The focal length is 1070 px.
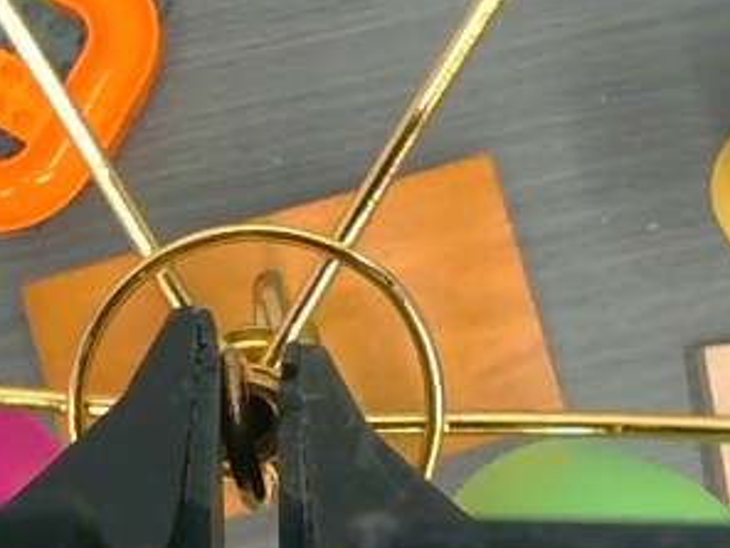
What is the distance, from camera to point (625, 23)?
1.684 ft

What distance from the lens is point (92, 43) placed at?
0.479m

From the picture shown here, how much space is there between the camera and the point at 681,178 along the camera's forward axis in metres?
0.504

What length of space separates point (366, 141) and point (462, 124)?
4.6 centimetres

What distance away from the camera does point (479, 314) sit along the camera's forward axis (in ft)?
1.565

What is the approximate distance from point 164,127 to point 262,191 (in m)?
0.057

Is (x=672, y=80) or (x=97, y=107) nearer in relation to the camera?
(x=97, y=107)

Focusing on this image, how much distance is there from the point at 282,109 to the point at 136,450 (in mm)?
418

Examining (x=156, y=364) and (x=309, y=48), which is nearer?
(x=156, y=364)

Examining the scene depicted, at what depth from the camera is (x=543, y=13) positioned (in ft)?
1.683

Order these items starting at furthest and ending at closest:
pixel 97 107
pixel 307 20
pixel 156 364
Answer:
pixel 307 20, pixel 97 107, pixel 156 364

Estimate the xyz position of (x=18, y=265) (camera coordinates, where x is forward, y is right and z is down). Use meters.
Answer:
(0.489, -0.163, -0.004)

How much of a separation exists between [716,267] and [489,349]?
114 millimetres

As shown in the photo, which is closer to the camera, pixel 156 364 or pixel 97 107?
pixel 156 364

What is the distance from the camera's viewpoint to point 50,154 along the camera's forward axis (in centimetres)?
46.7

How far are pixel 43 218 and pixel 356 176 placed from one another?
0.145 meters

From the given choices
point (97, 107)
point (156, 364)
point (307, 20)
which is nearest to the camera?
point (156, 364)

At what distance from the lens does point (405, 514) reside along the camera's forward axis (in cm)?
8.4

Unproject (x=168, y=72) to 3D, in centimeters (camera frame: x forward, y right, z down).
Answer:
(50.4, -9.5, -9.7)

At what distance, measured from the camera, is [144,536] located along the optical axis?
0.076 m

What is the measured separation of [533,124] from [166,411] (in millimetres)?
420

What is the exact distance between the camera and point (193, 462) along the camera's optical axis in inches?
3.76

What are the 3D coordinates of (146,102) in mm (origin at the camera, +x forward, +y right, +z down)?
(501, -105, -82)
